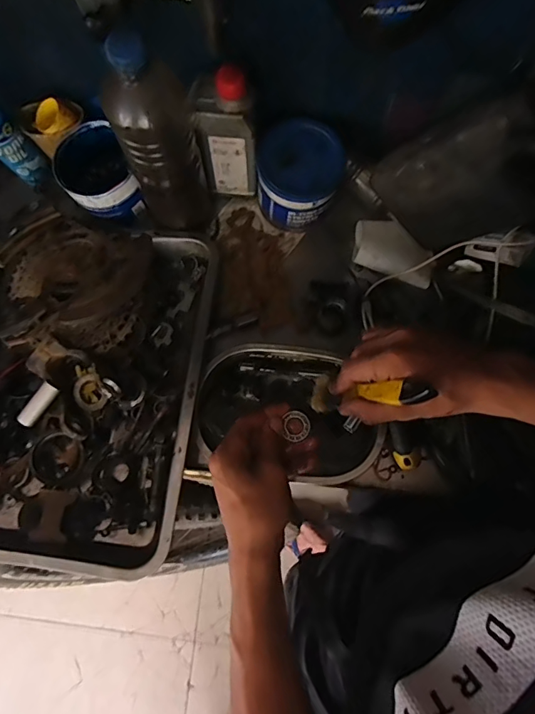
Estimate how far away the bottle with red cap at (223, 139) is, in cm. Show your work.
Edge pixels: (223, 65), (245, 196)
True size across the view ≈ 15.7 cm
Size in the image = sqrt((245 - 223)^2 + (196 - 65)^2) = 133 px
Focal length ≈ 450 px
Distance = focal length * true size / size in the image = 450 * 15.7 / 133 = 53.1 cm
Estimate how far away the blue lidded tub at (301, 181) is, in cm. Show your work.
Edge pixels: (300, 118), (300, 230)
True size across the view ≈ 14.2 cm
Size in the image = 230 - 118 = 112 px
Distance = focal length * true size / size in the image = 450 * 14.2 / 112 = 57.1 cm
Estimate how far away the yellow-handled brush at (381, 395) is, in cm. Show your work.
Edge pixels: (312, 393), (437, 393)
True size across the view ≈ 12.0 cm
Size in the image = 437 - 312 = 125 px
Distance = focal length * true size / size in the image = 450 * 12.0 / 125 = 43.2 cm
